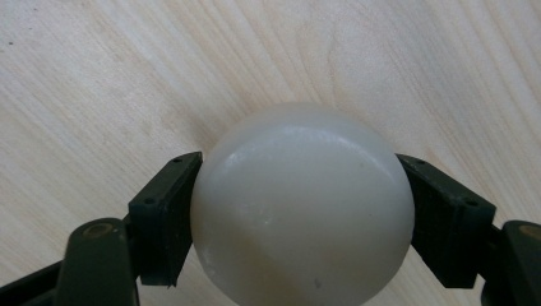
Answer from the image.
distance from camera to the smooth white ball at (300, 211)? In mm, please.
It's 74 mm away.
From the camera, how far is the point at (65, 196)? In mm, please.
Roughly 122 mm.
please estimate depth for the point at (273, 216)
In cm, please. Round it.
7 cm or so.
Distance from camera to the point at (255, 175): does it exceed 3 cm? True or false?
true
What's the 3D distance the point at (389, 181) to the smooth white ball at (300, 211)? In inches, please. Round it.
Straight line: 1 in.
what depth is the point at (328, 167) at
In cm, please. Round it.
Depth: 7 cm.
